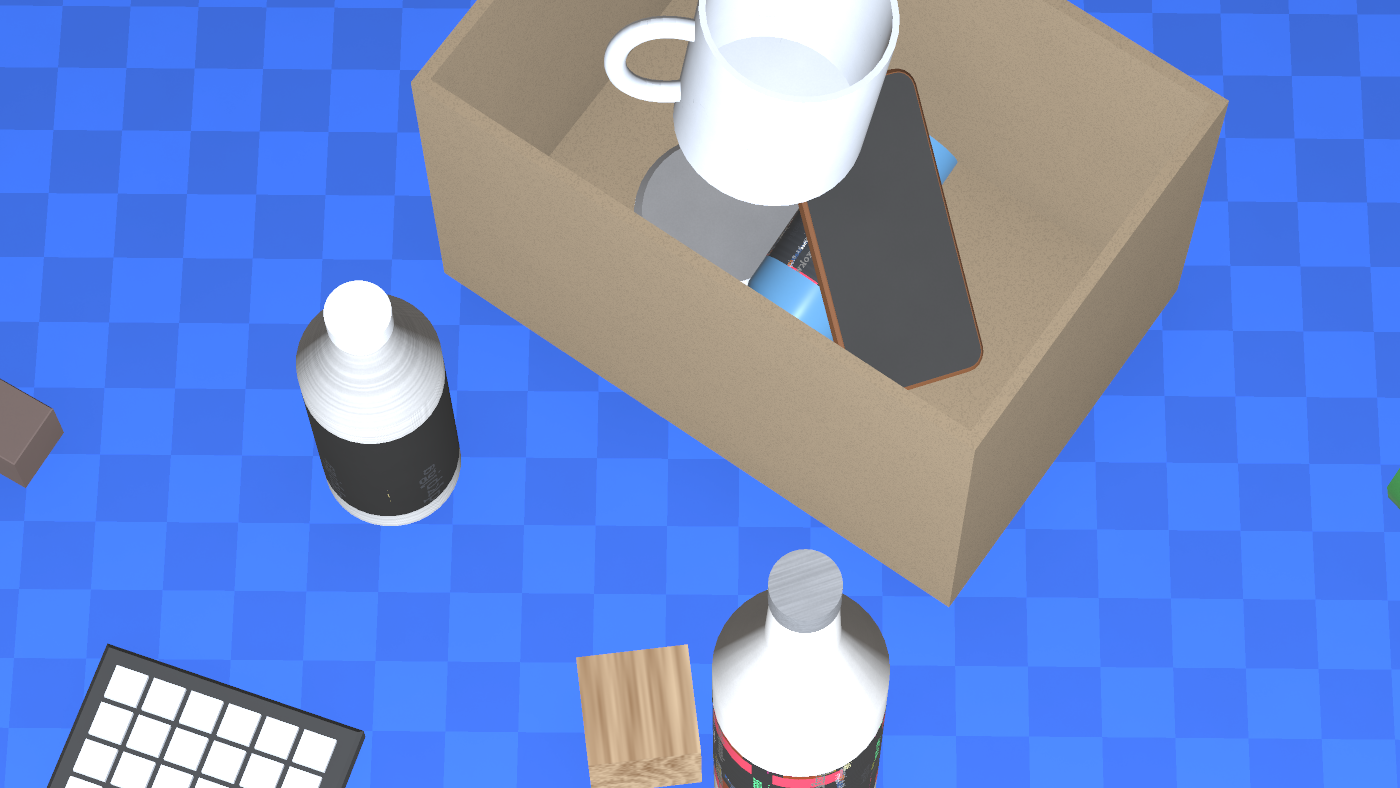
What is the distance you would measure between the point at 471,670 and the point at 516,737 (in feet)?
0.130

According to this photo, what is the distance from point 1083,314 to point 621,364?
26.5 centimetres

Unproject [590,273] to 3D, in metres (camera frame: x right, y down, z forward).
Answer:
(-0.050, -0.055, 1.834)

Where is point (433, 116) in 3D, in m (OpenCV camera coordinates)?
(-0.119, -0.124, 1.789)

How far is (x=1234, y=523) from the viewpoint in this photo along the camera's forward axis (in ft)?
6.319

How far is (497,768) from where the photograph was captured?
1.886 metres

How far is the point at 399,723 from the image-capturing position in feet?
6.215

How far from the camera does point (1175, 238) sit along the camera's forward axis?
6.111ft

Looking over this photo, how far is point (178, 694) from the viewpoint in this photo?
6.176 ft

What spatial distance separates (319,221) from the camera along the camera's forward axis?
198.6 cm

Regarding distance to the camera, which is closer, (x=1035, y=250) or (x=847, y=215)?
(x=847, y=215)

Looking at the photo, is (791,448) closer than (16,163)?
Yes

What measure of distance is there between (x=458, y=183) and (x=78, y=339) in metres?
0.238

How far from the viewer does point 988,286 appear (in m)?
1.967

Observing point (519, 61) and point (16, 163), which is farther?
point (16, 163)

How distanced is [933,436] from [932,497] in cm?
7.4

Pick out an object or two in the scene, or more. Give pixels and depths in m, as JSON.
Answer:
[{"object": "block", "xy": [640, 718], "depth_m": 1.840}, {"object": "mug", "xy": [754, 120], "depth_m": 1.746}]

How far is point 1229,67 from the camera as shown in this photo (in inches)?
79.20
